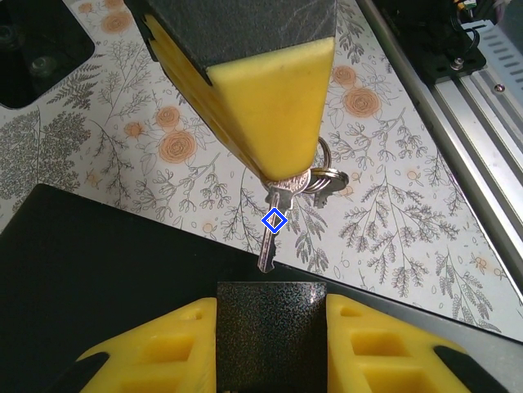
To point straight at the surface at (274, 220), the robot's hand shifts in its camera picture up.
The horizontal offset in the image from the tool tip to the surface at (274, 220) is 1mm to the right.
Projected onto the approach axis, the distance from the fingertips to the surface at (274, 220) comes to 16mm.
